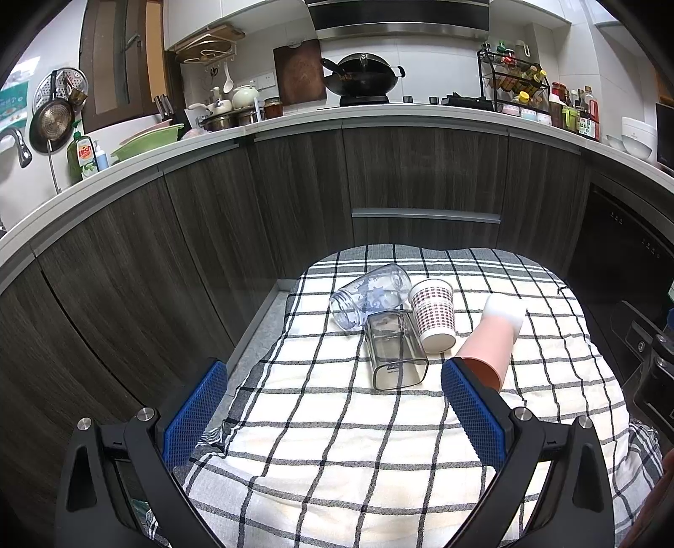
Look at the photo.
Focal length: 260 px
farther item, the checked cloth at (x=337, y=443) vs point (x=242, y=103):
Point (x=242, y=103).
point (x=185, y=108) depth value:
1.119 m.
measured depth of the dotted paper cup at (x=434, y=314):
0.330 m.
the white cup at (x=505, y=310) or point (x=383, y=306) in front:
The white cup at (x=505, y=310).
3D distance between the pink cup at (x=490, y=348) and point (x=185, y=108):
1.828 m.
point (x=295, y=204) observed depth:
1.002 m.
